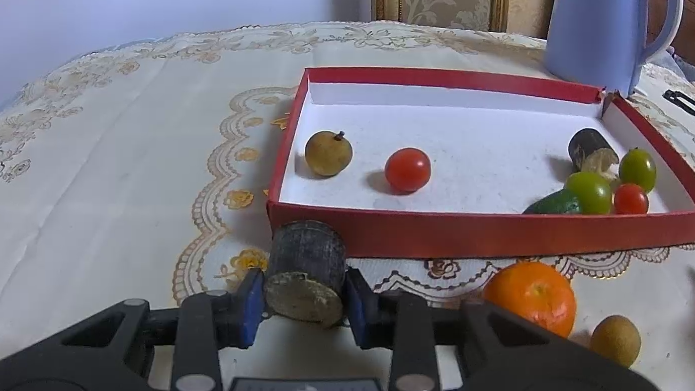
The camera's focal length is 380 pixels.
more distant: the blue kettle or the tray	the blue kettle
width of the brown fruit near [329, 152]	28 millimetres
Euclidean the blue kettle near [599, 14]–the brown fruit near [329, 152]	409 millimetres
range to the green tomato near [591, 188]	168 millimetres
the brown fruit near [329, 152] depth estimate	223 millimetres
